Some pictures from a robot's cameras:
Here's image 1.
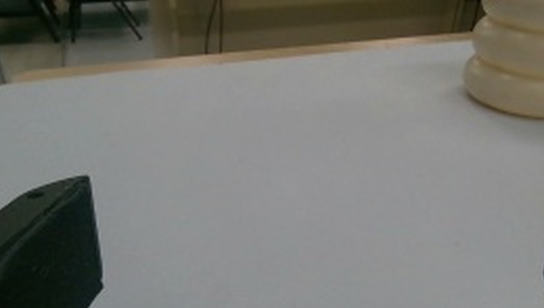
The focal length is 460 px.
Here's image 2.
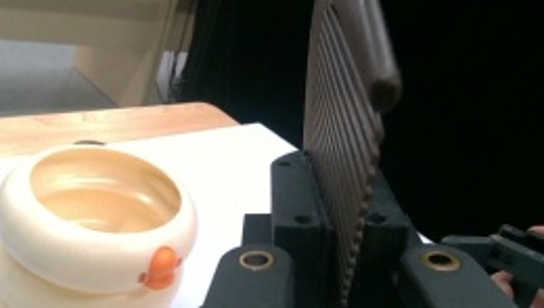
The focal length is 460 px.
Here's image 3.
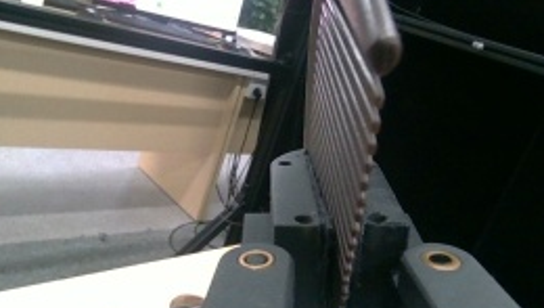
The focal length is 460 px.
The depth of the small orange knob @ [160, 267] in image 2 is 9 inches.
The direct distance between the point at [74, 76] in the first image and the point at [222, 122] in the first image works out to 8 inches.
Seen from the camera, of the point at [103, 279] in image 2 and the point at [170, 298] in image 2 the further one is the point at [170, 298] in image 2.
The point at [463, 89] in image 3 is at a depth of 46 inches.
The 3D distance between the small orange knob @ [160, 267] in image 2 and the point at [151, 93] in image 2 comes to 73 inches.
